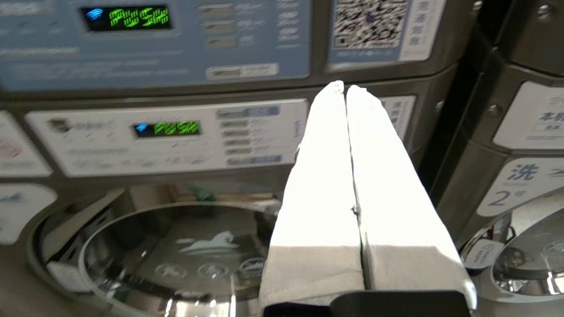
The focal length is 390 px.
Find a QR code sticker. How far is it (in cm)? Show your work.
Location: (370, 7)
Opposite edges: (335, 17), (405, 17)
Apparent size = 405 − 335 = 70 px
Physical size ≈ 6.5 cm
Distance = focal length × physical size ÷ apparent size = 390 × 6.5 ÷ 70 = 36.2 cm
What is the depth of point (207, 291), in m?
0.771
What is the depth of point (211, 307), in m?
0.802
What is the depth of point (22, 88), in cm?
36.6
